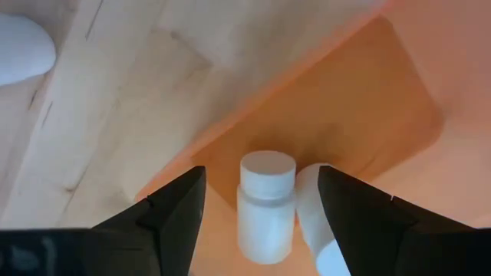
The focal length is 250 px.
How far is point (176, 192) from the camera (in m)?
0.08
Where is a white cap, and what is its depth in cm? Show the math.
Location: (268, 165)
Edges: (240, 174), (294, 174)
Apparent size = 294 − 240 = 54 px
Actual size ≈ 3.3 cm
Depth = focal length × actual size ÷ apparent size = 250 × 3.3 ÷ 54 = 15.3 cm
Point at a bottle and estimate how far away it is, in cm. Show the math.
Location: (265, 190)
Edges: (237, 207), (294, 208)
Apparent size = √((294 − 237)² + (208 − 207)²) = 57 px
Actual size ≈ 3.6 cm
Depth = focal length × actual size ÷ apparent size = 250 × 3.6 ÷ 57 = 15.8 cm
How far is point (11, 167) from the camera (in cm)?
19.9
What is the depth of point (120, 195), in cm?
20.5
